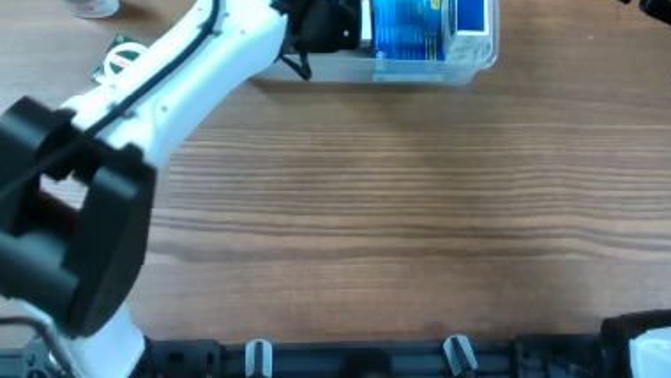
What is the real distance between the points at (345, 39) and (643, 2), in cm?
31.1
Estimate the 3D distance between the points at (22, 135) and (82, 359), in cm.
22.2
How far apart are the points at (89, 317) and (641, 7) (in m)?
0.39
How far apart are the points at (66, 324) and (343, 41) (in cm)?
38.9
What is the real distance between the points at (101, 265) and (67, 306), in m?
0.04
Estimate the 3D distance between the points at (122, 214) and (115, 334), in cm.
23.0
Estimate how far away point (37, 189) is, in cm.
50.8
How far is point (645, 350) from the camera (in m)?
0.66
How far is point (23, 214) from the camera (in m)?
0.47
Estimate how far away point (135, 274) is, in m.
0.50
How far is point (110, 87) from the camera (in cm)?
48.7
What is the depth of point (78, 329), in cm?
45.8
